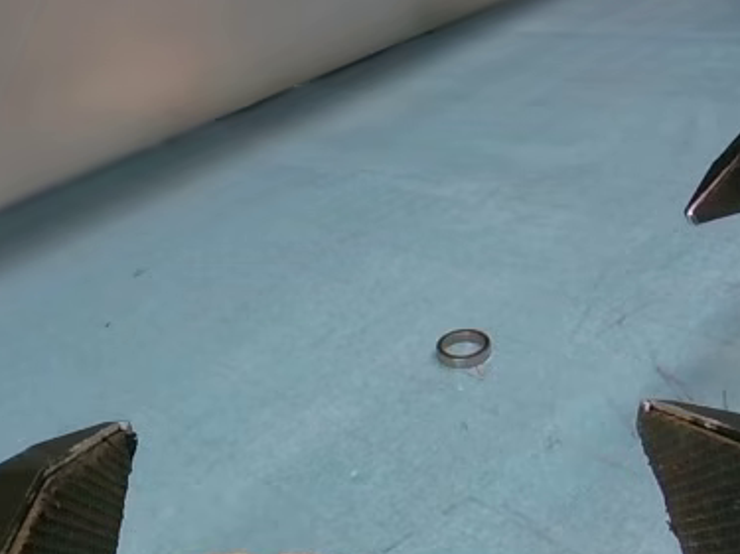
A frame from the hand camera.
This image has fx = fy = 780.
**Question:** Along the viewing direction, how far away is point x=393, y=223, in inches? Number only.
**Answer:** 16.2

**Question:** i need the depth for point x=200, y=213
I need it in inches. Number only.
**Answer:** 18.3

**Question:** Not the pixel distance, the real one: how far is point x=733, y=553 from point x=488, y=280, in inches? Number only.
**Answer:** 10.2

